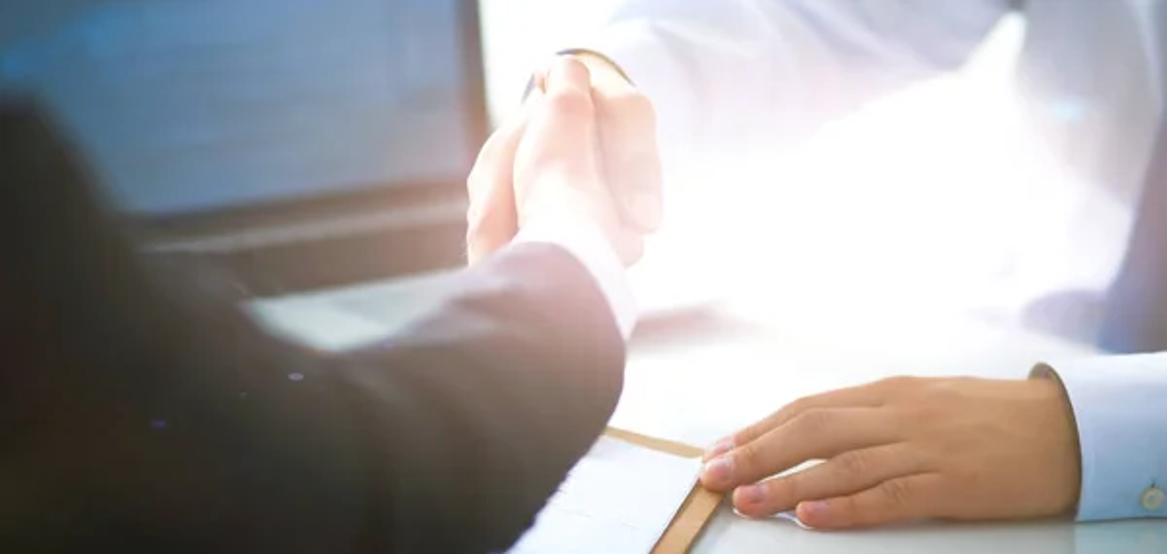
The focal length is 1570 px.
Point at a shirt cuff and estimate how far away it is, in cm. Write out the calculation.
Pixel: (592, 261)
Opposite edges: (547, 220), (638, 313)
Span in pixels = √((638 - 547)² + (313 - 220)²) = 130 px
Actual span ≈ 7.5 cm
Depth = focal length · actual span / span in pixels = 1570 · 7.5 / 130 = 90.6 cm
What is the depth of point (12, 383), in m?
0.673
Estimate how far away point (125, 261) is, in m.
0.683
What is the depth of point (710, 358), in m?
1.227
